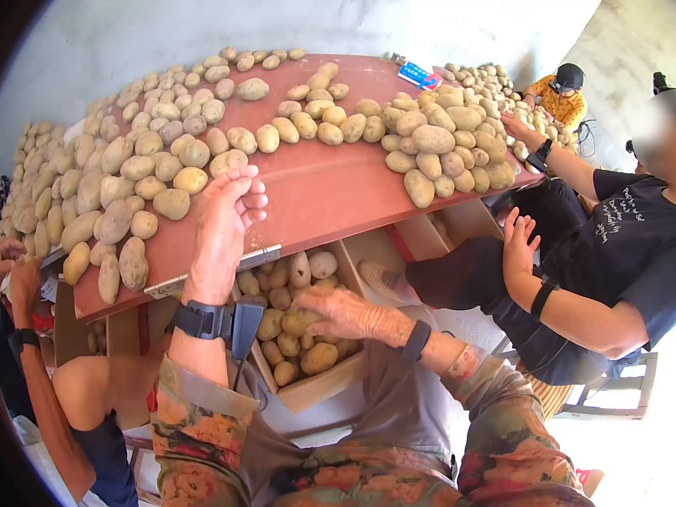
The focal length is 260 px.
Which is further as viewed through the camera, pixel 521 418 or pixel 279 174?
pixel 279 174

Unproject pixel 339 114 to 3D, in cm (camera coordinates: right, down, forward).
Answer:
(-0.3, -32.5, 54.9)

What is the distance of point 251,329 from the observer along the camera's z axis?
0.261 meters

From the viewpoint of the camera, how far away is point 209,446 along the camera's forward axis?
0.192 meters

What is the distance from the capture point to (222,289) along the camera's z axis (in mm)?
251

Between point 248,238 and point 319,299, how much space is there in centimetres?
16.3

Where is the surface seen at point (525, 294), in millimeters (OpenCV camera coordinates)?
(319, 74, 359)

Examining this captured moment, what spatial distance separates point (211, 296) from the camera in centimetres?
23.7

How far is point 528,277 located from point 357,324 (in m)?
0.307

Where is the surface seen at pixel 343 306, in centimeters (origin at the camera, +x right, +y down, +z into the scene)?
(0.6, 7.3, 36.0)

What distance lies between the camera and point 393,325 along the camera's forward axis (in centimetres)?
33.9

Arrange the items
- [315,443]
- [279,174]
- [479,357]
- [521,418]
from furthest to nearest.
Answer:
[315,443] > [279,174] > [479,357] > [521,418]

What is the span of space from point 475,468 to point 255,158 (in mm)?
625

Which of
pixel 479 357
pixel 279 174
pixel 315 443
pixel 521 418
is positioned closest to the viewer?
pixel 521 418

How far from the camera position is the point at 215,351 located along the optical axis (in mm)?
244

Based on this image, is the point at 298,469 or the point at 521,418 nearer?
the point at 521,418

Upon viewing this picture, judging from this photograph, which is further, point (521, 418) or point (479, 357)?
point (479, 357)

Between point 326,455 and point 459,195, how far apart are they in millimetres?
606

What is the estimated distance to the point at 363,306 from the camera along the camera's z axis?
0.366 m

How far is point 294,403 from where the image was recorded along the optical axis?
0.517 meters

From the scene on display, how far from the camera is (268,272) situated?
2.069ft

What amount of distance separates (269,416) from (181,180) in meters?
0.656

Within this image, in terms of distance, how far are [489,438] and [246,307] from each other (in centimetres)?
31.4
